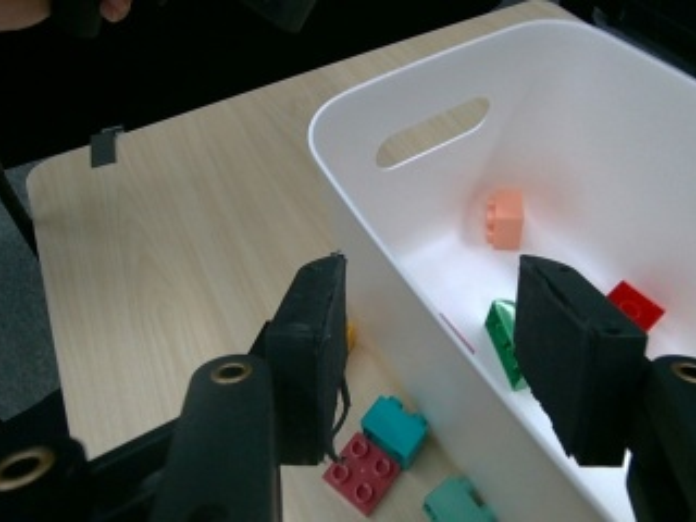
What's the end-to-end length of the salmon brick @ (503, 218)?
Maybe 4.2 cm.
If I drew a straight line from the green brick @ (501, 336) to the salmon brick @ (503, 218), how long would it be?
They're about 8.2 cm apart.
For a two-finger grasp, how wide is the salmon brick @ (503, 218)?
That'd be about 2.6 cm.
